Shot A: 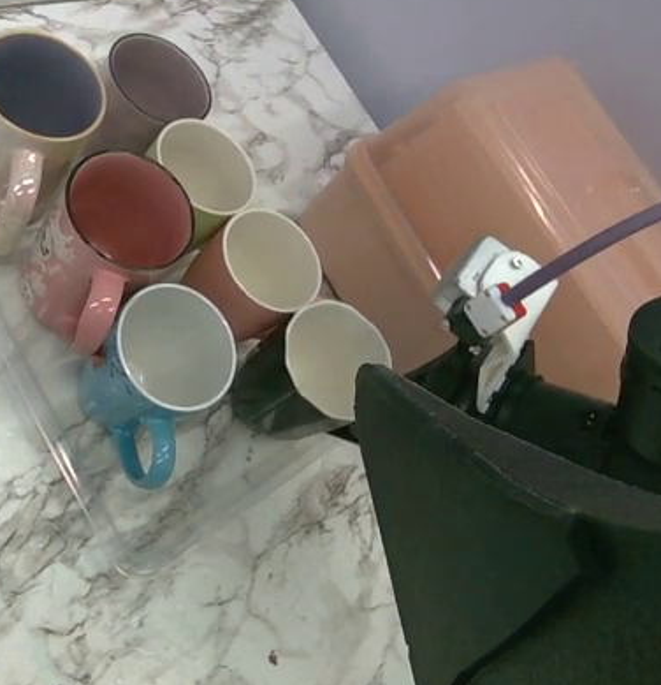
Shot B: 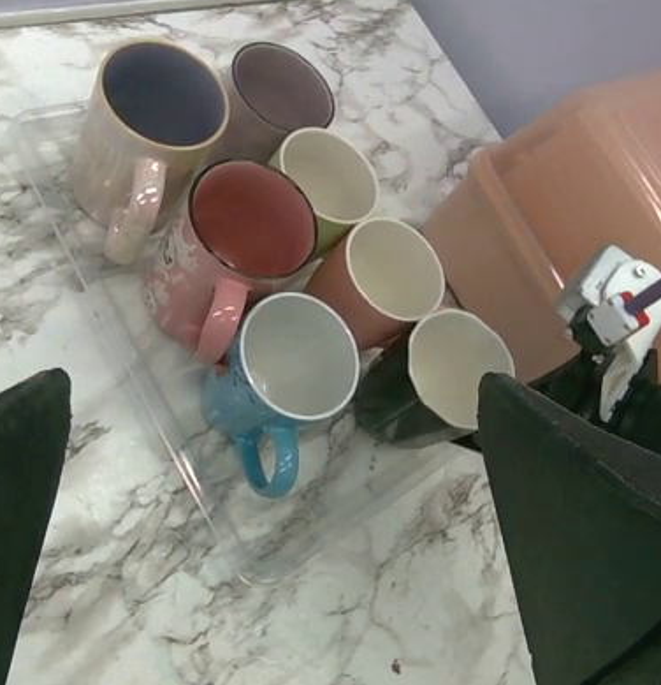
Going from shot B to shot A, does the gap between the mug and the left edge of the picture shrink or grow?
shrink
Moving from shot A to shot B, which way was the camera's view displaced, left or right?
left
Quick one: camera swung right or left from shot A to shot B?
left
